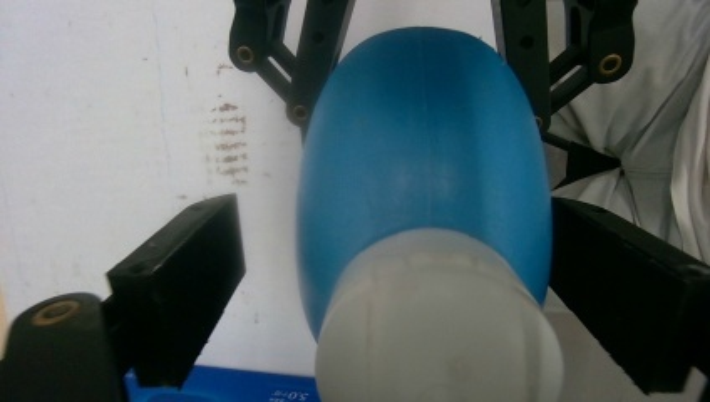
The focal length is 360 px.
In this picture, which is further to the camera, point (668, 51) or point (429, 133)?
point (668, 51)

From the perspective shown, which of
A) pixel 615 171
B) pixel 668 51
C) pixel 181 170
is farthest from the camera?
pixel 615 171

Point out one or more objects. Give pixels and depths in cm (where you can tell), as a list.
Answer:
- blue bottle (424, 168): 7.1 cm
- whitish cap (436, 327)

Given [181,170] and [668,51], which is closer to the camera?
[181,170]

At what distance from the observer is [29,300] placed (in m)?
0.382

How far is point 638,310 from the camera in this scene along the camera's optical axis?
0.068m

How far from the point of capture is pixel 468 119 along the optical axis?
0.241 feet

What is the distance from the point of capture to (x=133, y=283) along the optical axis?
0.066 meters

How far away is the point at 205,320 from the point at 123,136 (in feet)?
1.052

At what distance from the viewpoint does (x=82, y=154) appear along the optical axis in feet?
1.126

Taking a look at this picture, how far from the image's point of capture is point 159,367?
0.074 meters

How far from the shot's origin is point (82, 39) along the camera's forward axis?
12.67 inches

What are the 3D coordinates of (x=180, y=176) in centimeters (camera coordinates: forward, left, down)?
(33.6, 16.3, -2.3)

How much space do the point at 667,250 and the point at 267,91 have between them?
29.8 centimetres

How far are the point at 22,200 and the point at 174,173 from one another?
0.168 meters

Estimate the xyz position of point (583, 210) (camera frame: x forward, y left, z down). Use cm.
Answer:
(8.4, -5.3, 0.2)

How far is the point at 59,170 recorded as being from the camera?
34.9cm

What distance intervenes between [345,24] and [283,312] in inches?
12.19
